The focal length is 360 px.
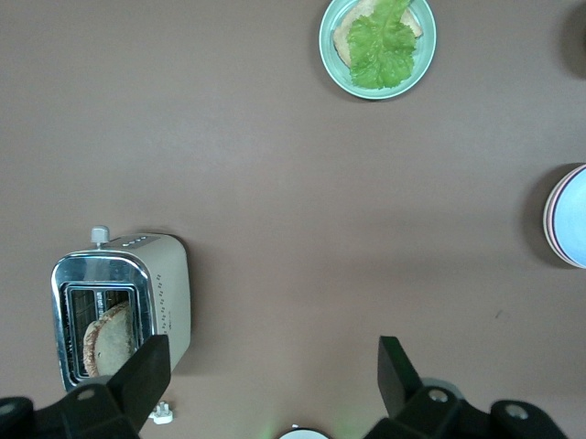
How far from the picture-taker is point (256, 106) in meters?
0.651

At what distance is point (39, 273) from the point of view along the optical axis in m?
0.708

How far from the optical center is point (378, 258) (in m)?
0.682

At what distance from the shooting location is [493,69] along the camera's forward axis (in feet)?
2.065

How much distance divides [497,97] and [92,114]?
2.451 feet

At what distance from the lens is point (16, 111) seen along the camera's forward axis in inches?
26.18

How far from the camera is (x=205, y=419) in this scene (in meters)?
0.742

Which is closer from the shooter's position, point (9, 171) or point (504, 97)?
point (504, 97)

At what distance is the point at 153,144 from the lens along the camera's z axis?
2.187 feet

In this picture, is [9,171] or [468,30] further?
[9,171]

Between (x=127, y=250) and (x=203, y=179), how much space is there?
199 mm

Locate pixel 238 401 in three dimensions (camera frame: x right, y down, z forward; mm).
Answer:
(-119, 372, 734)

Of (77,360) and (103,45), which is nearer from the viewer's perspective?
(77,360)

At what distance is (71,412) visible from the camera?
9.7cm

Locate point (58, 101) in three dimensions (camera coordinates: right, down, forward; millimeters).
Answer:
(-446, -230, 660)

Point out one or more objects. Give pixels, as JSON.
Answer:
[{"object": "blue plate", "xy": [575, 216]}]

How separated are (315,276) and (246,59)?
42.3 centimetres

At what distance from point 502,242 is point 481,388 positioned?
0.301 m
